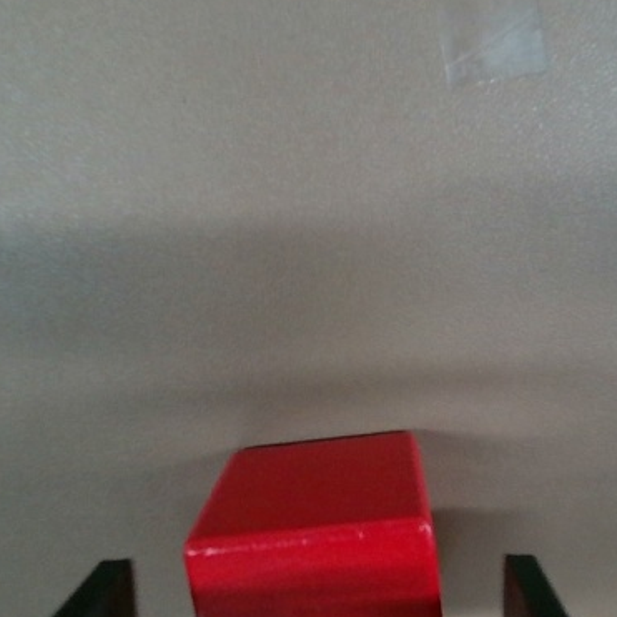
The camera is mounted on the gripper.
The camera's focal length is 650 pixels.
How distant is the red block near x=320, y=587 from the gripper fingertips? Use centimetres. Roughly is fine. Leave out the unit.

4

